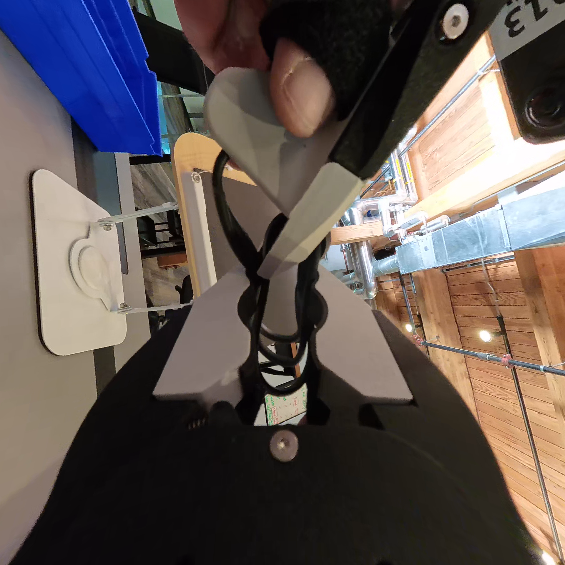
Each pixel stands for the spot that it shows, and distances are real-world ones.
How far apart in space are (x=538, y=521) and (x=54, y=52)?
4.501 m

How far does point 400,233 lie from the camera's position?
272.7 cm

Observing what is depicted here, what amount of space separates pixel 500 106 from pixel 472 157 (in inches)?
26.03

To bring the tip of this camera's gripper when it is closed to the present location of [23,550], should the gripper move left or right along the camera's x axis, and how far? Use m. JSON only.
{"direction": "left", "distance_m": 0.044}

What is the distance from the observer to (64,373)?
0.274 meters

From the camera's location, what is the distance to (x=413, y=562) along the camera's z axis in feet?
0.120

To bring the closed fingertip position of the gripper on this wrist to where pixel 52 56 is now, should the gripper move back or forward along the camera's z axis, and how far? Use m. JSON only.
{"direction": "forward", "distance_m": 0.135}

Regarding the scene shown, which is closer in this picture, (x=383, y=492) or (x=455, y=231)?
(x=383, y=492)

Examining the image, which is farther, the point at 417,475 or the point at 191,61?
the point at 191,61

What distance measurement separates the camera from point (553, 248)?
1.817 meters

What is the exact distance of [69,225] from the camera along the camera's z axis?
0.314 m

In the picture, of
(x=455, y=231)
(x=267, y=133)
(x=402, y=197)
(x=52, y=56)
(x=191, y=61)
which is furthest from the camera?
(x=402, y=197)

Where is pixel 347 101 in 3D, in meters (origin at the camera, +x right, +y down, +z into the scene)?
(0.019, -0.054, 0.070)

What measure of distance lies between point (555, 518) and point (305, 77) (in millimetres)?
4106

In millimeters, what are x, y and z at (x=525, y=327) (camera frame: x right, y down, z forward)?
(2316, 427, 2257)

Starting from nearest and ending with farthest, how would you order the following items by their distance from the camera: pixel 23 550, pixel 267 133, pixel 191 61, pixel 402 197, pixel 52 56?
pixel 23 550, pixel 267 133, pixel 52 56, pixel 191 61, pixel 402 197

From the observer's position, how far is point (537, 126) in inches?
4.41

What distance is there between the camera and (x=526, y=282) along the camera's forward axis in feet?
6.111

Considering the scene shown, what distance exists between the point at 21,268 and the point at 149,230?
231.1cm

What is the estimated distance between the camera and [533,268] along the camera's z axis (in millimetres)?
1808

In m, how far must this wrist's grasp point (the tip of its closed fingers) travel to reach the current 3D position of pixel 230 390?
0.098

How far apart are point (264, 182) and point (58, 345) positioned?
32.4 centimetres

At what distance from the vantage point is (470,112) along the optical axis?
2468 millimetres

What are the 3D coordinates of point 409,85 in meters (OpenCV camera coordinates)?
(0.033, -0.051, 0.061)

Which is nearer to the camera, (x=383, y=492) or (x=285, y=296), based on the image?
(x=383, y=492)

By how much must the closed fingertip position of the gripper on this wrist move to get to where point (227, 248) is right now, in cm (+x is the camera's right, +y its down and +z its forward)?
(-8.4, -3.6, 20.6)

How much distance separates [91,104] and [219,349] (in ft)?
1.531
